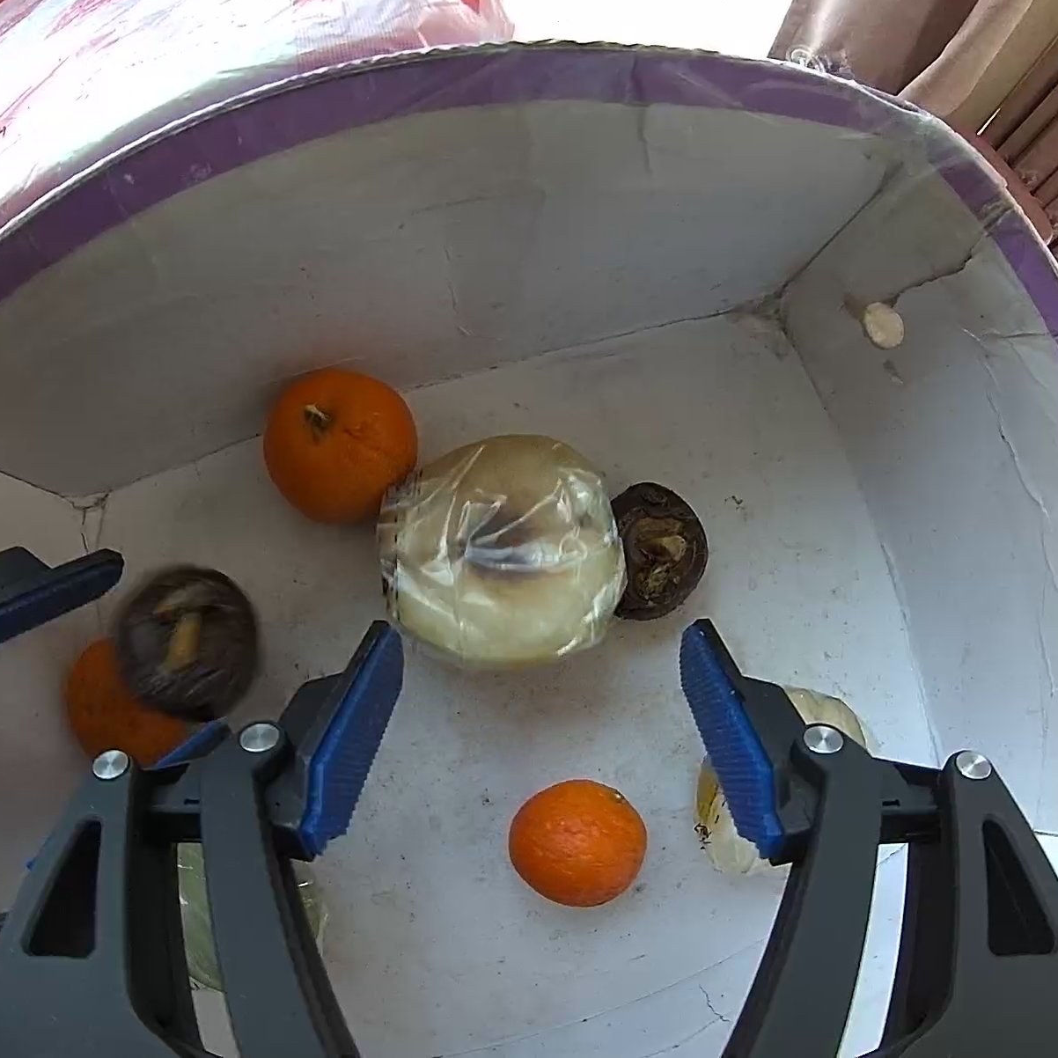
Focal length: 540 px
Suppose a calibration error shifted a marker from the dark brown fruit at (187, 639) to the small orange at (578, 830). In which direction is the shift, left or right?
a. right
b. left
a
Suppose the small orange at (578, 830) was accidentally set down in the dark brown fruit at (187, 639)'s spot. To return it, should it go left or right in this view?
a. left
b. right
b
If the photo is cropped starting at the upper edge, would the small orange at (578, 830) be removed before the dark brown fruit at (187, 639)?
a. no
b. yes
a
Going from the bottom of the image toward the top, which do you get to later: the small orange at (578, 830) or the dark brown fruit at (187, 639)?
a. the dark brown fruit
b. the small orange
a
